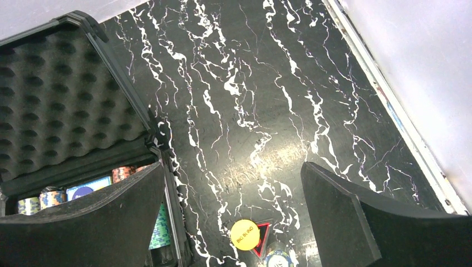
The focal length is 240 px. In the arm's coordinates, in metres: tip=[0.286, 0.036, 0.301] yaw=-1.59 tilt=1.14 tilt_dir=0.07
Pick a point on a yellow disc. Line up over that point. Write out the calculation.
Yellow disc: at (245, 235)
Spot straight below the gripper: (261, 187)
Gap right in the picture ≈ -0.029 m
Gap up in the picture ≈ -0.077 m
Picture right, in the arm's axes = (cos(yaw), sin(yaw)) = (cos(-1.59), sin(-1.59)) = (-0.019, -1.000)
Picture up, in the arm's axes = (-sin(yaw), cos(yaw)) = (1.000, -0.019)
Move = gap right × picture right + gap up × picture up = -0.029 × (-0.019, -1.000) + (-0.077) × (1.000, -0.019) = (-0.076, 0.030) m
Target = tip + move = (0.286, 0.036) + (-0.076, 0.030) = (0.210, 0.066) m
Length of the move = √((-0.076)² + 0.030²) = 0.082 m
Already lined up (within 0.02 m)? 0.082 ≥ 0.02, so no
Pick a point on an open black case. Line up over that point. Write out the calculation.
Open black case: at (55, 100)
Spot straight below the gripper: (261, 187)
Gap right in the picture ≈ -0.306 m
Gap up in the picture ≈ 0.133 m
Picture right, in the arm's axes = (cos(yaw), sin(yaw)) = (cos(-1.59), sin(-1.59)) = (-0.019, -1.000)
Picture up, in the arm's axes = (-sin(yaw), cos(yaw)) = (1.000, -0.019)
Move = gap right × picture right + gap up × picture up = -0.306 × (-0.019, -1.000) + 0.133 × (1.000, -0.019) = (0.139, 0.303) m
Target = tip + move = (0.286, 0.036) + (0.139, 0.303) = (0.425, 0.339) m
Length of the move = √(0.139² + 0.303²) = 0.333 m
Already lined up (within 0.02 m)? 0.333 ≥ 0.02, so no
